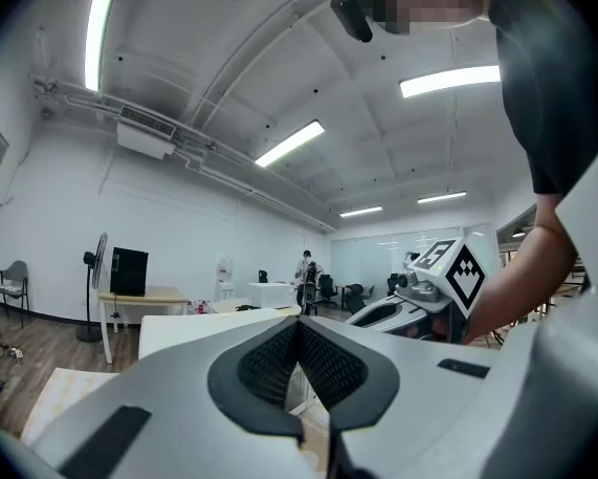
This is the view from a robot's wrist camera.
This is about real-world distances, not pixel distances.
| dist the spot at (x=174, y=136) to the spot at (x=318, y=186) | 378 cm |
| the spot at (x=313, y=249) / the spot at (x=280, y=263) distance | 153 cm |
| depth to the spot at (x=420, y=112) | 185 cm |
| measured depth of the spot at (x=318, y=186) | 459 cm |
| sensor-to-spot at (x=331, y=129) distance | 254 cm |
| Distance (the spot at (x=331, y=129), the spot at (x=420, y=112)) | 163 cm |
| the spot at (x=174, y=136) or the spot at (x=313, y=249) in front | the spot at (x=174, y=136) |
